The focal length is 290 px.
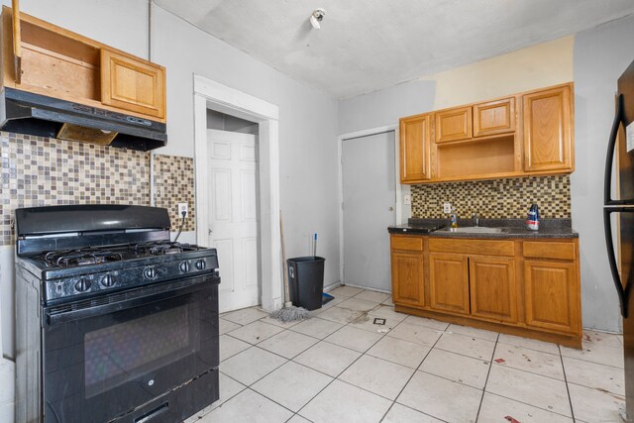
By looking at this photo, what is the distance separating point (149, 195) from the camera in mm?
2201

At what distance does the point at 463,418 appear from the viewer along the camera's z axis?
1.60 metres

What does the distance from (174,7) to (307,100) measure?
1.85 metres

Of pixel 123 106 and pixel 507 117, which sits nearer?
pixel 123 106

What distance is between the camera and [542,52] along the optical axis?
2902 mm

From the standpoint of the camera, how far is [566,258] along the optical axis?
2.34 m

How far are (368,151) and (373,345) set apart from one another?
260 centimetres

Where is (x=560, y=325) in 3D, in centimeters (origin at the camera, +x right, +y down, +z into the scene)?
(198, 93, 236)

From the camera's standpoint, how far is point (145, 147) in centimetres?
212

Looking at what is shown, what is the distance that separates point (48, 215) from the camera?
1.62 m

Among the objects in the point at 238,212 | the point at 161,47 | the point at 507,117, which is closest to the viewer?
the point at 161,47

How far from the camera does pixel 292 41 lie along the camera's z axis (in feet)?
9.21

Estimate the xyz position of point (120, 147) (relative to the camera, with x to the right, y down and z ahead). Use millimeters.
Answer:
(-1395, -457, 2059)

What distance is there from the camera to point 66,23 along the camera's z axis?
1.81 m

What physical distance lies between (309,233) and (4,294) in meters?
2.76

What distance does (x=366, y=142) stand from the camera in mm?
4141

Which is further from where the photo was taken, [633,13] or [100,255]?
[633,13]

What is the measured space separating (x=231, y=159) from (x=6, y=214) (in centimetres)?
201

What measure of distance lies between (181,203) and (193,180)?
0.23 metres

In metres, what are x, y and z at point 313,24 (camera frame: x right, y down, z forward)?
(-0.03, -1.57, 2.43)

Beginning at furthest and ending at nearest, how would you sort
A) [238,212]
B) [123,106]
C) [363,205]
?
1. [363,205]
2. [238,212]
3. [123,106]

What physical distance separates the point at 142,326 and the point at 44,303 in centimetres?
40

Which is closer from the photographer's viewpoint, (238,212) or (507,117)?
(507,117)
